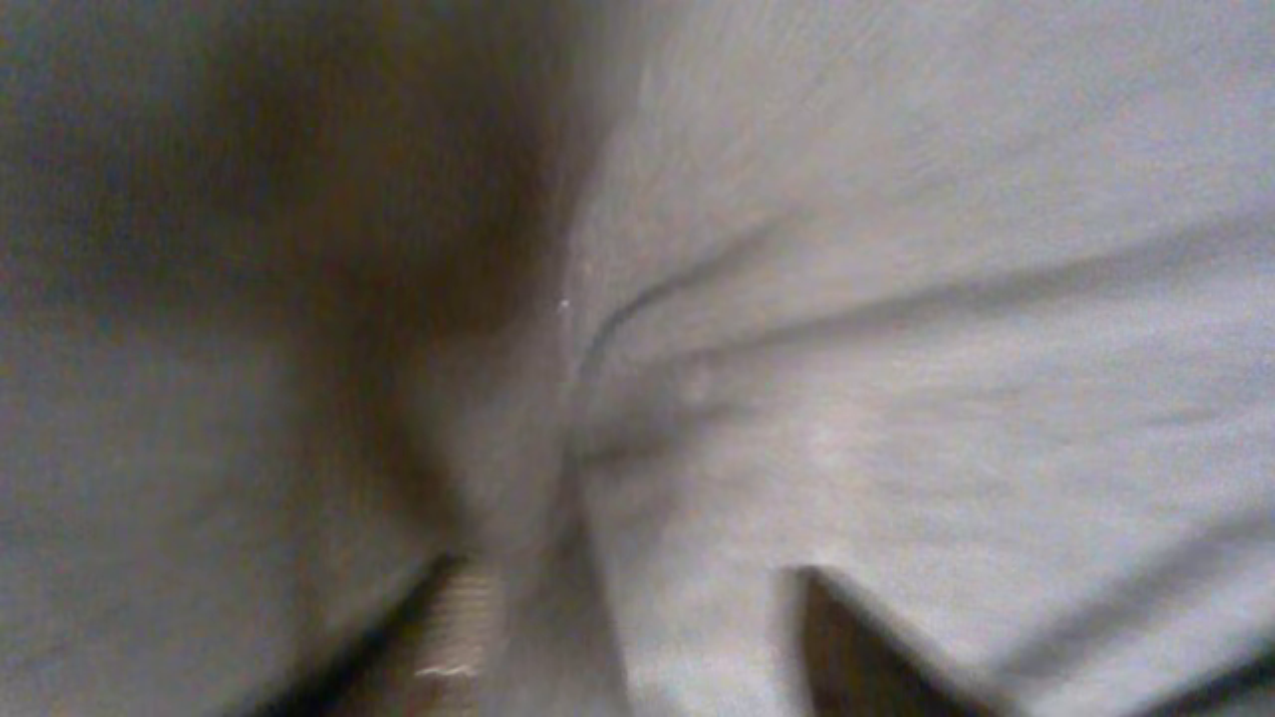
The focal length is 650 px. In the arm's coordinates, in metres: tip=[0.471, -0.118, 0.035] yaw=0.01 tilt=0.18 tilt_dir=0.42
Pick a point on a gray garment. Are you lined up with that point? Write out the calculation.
Gray garment: pixel (883, 359)
Where the gripper would land: (604, 454)
Gap right in the image ≈ 0.058 m
Gap up in the image ≈ 0.017 m
Image right, in the arm's axes = (cos(yaw), sin(yaw)) = (cos(0.01), sin(0.01)) = (1.000, 0.010)
Image up, in the arm's axes = (-sin(yaw), cos(yaw)) = (-0.010, 1.000)
Move = gap right · image right + gap up · image up = 0.058 · (1.000, 0.010) + 0.017 · (-0.010, 1.000) = (0.058, 0.018) m
New position = tip + move = (0.471, -0.118) + (0.058, 0.018) = (0.529, -0.100) m
Length of the move = √(0.058² + 0.018²) = 0.061 m
Lined up (within 0.02 m)? 0.061 ≥ 0.02, so no
